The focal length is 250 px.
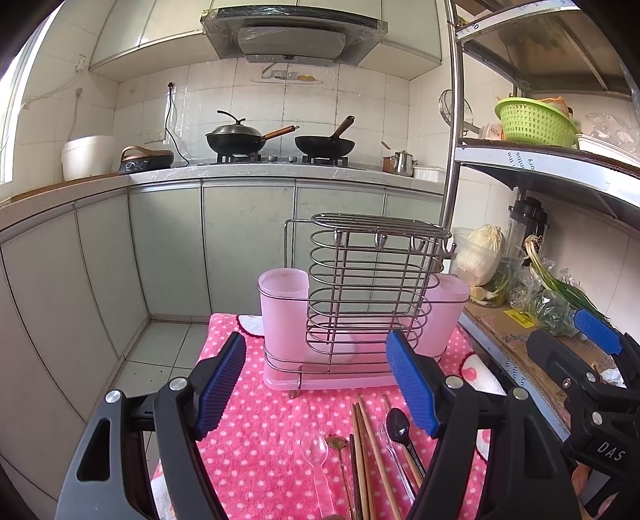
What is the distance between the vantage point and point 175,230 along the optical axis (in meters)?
0.932

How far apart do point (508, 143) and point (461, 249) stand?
0.290m

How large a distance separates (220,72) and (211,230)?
1097 millimetres

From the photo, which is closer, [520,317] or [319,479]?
[319,479]

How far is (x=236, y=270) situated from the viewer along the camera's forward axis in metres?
1.056

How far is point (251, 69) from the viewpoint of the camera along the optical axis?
3.632 ft

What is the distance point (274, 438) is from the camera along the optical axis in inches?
9.74

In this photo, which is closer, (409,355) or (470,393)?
(470,393)

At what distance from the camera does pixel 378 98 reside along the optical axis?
129.4 cm

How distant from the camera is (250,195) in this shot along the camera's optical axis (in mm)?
933

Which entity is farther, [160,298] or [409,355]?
[160,298]

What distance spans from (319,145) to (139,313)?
1.220m

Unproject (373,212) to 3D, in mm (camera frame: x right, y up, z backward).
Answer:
(245, 260, -1041)

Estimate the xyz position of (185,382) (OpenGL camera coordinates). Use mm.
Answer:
(-46, -38, -70)

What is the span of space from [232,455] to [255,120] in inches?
61.81

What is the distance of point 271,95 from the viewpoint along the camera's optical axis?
3.968 ft

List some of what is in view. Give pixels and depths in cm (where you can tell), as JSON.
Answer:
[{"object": "wire utensil rack", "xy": [367, 288]}, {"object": "clear plastic spoon", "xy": [315, 452]}, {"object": "small gold spoon", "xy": [336, 441], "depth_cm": 24.9}, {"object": "pink dotted cloth", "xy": [256, 452], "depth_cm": 22.4}, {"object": "black spoon", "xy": [397, 424], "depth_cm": 25.1}]

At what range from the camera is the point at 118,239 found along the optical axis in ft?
2.579
